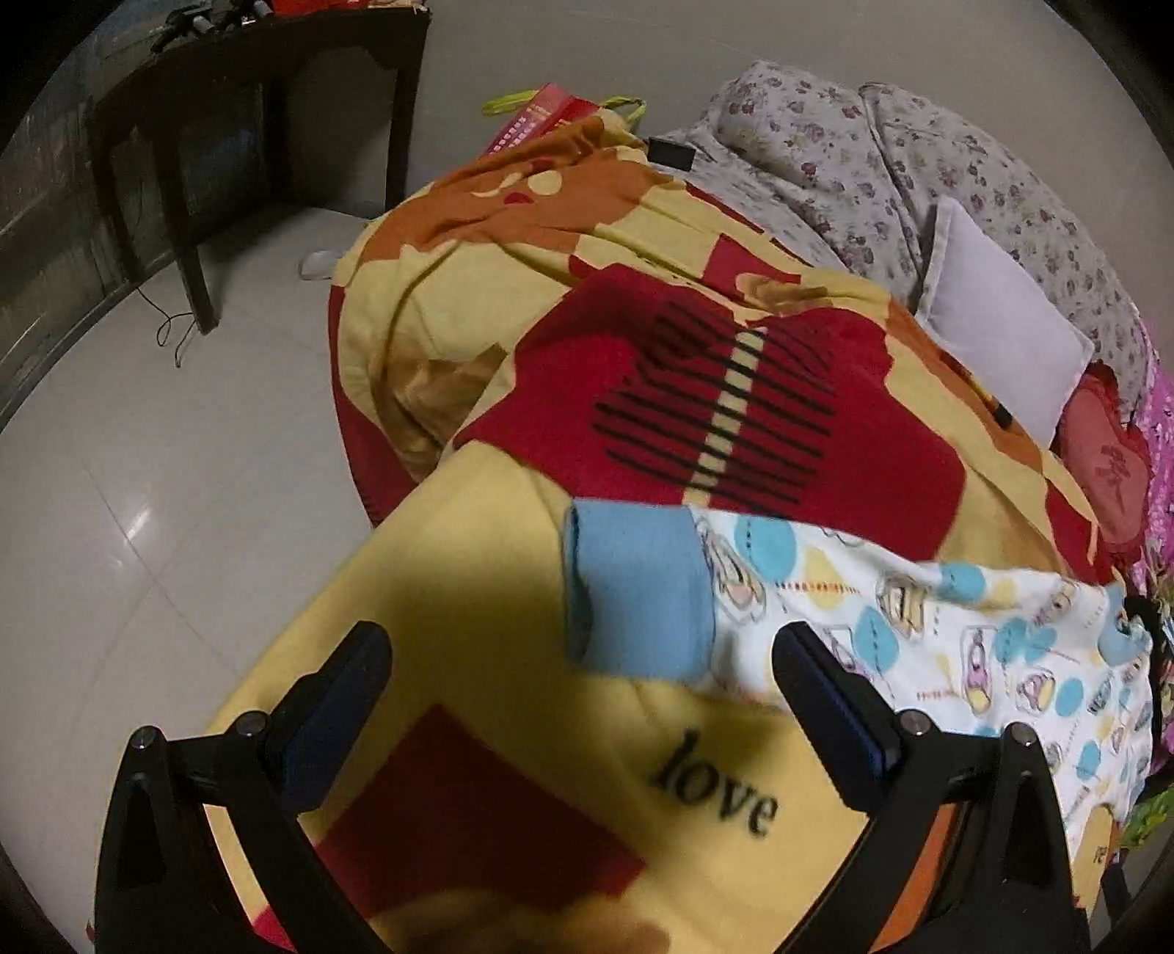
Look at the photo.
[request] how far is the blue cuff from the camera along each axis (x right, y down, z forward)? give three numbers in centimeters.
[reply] (1.8, 2.9, 13.9)
